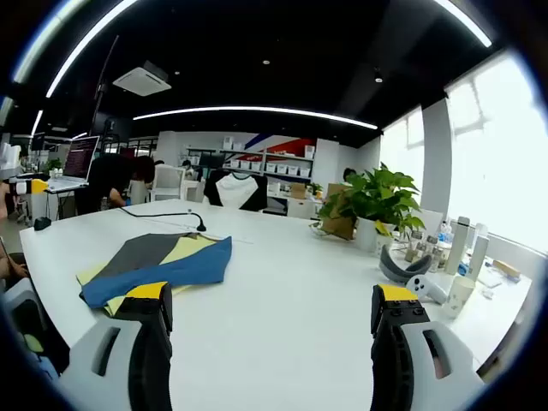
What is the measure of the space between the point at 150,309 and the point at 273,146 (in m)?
5.49

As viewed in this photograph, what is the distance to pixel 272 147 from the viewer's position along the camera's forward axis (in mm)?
5253

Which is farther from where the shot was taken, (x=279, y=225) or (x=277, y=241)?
(x=279, y=225)

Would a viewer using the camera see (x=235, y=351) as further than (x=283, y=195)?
No

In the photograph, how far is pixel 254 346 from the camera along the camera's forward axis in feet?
0.60

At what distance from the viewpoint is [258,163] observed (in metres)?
5.27

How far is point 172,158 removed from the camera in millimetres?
5488

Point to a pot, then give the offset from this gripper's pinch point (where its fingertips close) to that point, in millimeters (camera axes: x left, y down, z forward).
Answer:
(367, 232), offset (-363, 53, 501)

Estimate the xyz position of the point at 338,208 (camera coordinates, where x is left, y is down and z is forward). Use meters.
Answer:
(-0.278, 0.016, 0.716)

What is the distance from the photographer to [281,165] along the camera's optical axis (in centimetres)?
514.5

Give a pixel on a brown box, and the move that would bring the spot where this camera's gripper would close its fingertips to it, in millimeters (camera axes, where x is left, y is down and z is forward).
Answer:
(339, 226), offset (-317, 50, 702)

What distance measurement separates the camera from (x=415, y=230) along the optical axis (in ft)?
1.83

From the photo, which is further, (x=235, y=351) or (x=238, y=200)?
(x=238, y=200)

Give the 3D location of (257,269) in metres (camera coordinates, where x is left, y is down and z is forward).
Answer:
(0.035, 0.156, 0.417)

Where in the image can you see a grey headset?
[401, 267]

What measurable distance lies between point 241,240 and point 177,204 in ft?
2.23

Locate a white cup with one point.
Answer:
(461, 296)

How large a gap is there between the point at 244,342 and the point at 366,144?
5458 millimetres

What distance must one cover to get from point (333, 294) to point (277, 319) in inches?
5.79

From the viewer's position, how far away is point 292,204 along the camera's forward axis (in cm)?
302.4

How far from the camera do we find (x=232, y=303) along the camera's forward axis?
0.27 metres

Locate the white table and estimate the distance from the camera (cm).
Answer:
(292, 291), 33.8 cm

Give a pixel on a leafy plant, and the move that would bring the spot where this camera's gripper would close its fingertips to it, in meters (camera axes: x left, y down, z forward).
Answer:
(377, 199), offset (-0.381, -0.076, 0.464)
